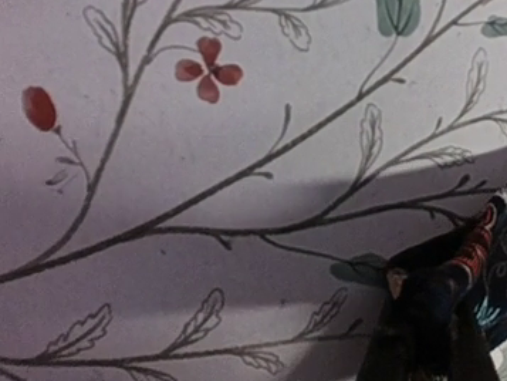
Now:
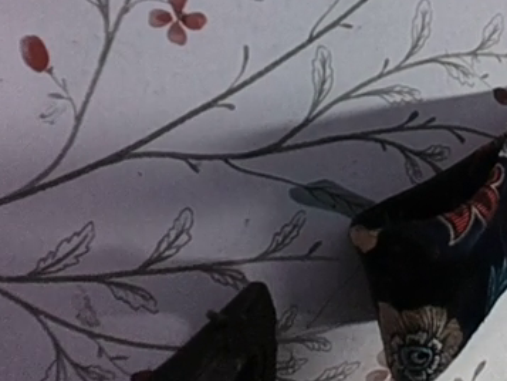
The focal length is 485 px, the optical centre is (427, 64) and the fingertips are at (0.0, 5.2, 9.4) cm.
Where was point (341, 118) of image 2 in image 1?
[389, 185]
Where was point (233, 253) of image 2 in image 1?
[268, 335]
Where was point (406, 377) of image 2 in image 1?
out of view
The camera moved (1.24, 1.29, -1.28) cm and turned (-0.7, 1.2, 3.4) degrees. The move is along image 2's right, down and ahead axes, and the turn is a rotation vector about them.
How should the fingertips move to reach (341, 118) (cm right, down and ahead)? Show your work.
In image 1: (389, 185)
Lens distortion: small
Without the rotation = (389, 185) rotated by (0.7, -1.2, -3.4) degrees = (386, 181)
Shift in y = 181 - 118 = 63 px
Pixels from centre = 181 - 64 = 117 px
Depth = (focal length * move down - pixels from centre * move ahead) / shift = (485 * 1.29 - 117 * (-1.28)) / 63 = (625.65 - (-149.76)) / 63 = 775.41 / 63 = 12.3 cm
Right of the camera = (x - centre x) * depth / focal length = (341 - 427) * 12.3 / 485 = -2.2 cm
Down from the camera = (y - centre y) * depth / focal length = (118 - 64) * 12.3 / 485 = 1.4 cm
From the fingertips = (right, down, depth) - fingertips = (-2.2, 1.4, 12.3) - (0.0, 5.2, 9.4) = (-2.2, -3.8, 2.9) cm
Between the fingers? no
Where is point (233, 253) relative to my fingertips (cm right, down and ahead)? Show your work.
In image 1: (268, 335)
Lens distortion: too large to triangulate
Depth ~ 9.5 cm
Right of the camera ~ -4.2 cm
Down from the camera ~ 4.1 cm
From the fingertips = (right, down, depth) - fingertips = (-4.2, 4.1, 9.5) - (0.0, 5.2, 9.4) = (-4.2, -1.1, 0.1) cm
Between the fingers? maybe
